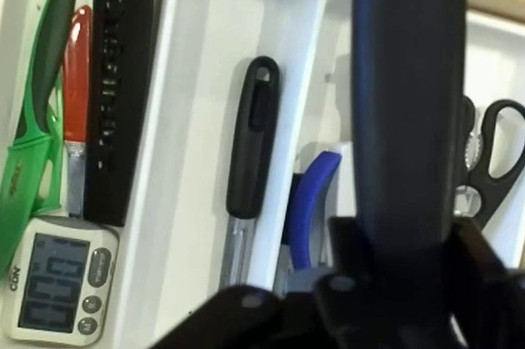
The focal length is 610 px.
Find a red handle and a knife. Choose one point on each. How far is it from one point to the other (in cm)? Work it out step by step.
Red handle: at (76, 58), depth ~ 39.1 cm
Knife: at (35, 149), depth ~ 38.3 cm
Gap in the image plane ~ 6.3 cm
Depth gap = 39.1 - 38.3 = 0.8 cm
Straight-line distance = sqrt(gap in the image plane**2 + depth gap**2) = sqrt(6.3**2 + 0.8**2) = 6.4 cm
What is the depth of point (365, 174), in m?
0.150
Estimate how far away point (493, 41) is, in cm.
45.0
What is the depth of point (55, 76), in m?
0.384
